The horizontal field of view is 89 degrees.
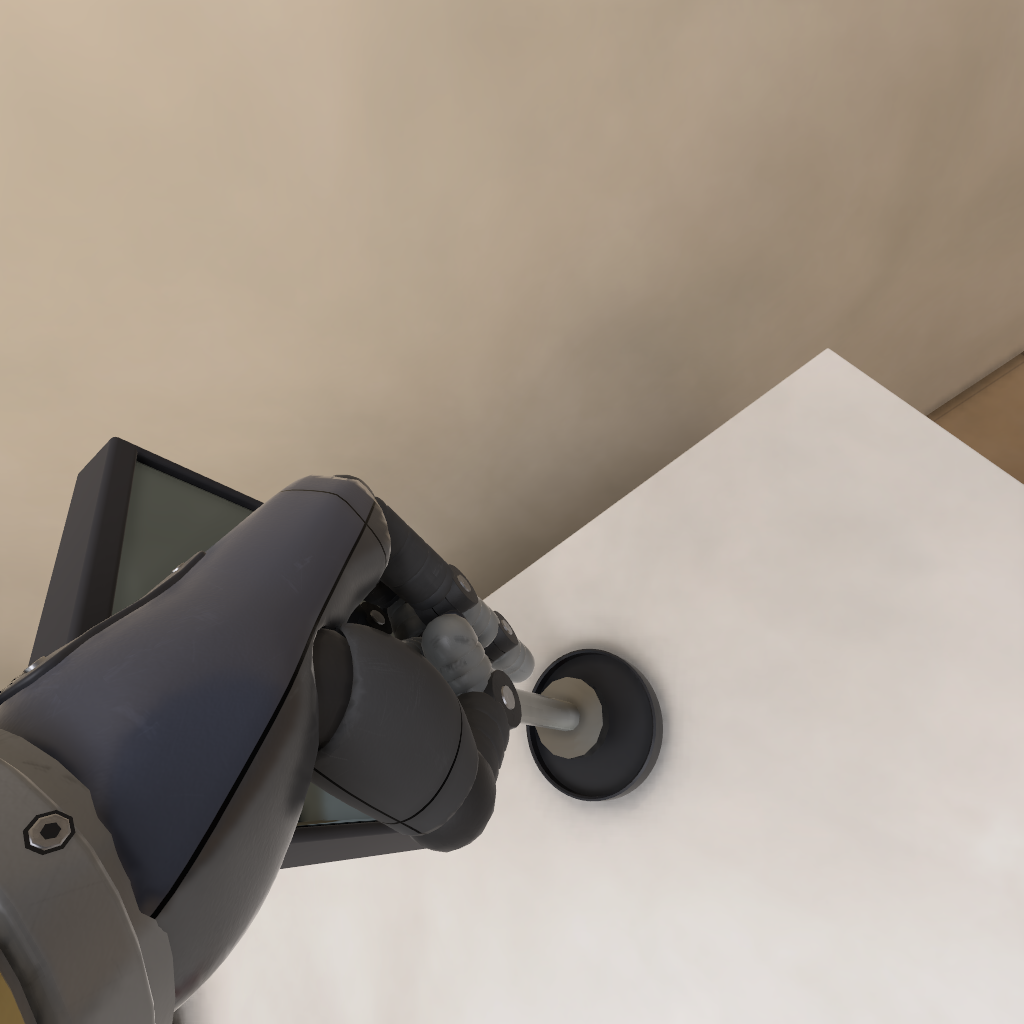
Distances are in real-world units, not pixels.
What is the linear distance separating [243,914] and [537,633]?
0.418 m

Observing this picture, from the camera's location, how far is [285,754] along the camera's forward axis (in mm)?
74

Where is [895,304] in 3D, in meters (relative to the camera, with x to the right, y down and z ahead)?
(0.615, -0.333, 0.832)

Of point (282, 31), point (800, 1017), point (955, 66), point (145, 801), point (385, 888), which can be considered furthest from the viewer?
point (955, 66)

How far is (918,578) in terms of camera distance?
0.339m

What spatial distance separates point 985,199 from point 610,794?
0.957 metres

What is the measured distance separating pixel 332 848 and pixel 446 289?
52.1cm

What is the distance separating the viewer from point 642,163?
0.533 meters

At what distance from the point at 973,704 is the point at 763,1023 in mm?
220

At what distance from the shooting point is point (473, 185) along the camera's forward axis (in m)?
0.492

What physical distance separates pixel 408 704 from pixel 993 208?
1088mm

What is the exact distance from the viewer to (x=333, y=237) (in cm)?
48.2

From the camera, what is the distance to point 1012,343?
41.13 inches

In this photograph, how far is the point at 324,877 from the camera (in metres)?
0.500

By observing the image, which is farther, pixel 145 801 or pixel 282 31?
pixel 282 31

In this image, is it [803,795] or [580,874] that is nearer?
[803,795]

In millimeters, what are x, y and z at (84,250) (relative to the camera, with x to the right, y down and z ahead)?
(-350, -214, 425)

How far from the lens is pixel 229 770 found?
0.219 feet

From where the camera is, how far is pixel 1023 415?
104.1 cm

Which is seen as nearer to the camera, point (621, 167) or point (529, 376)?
point (621, 167)

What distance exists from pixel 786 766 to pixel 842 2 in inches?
26.79

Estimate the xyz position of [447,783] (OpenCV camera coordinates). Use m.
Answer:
(-0.013, 0.054, 0.104)

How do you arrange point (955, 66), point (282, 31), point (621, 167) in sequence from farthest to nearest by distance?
1. point (955, 66)
2. point (621, 167)
3. point (282, 31)
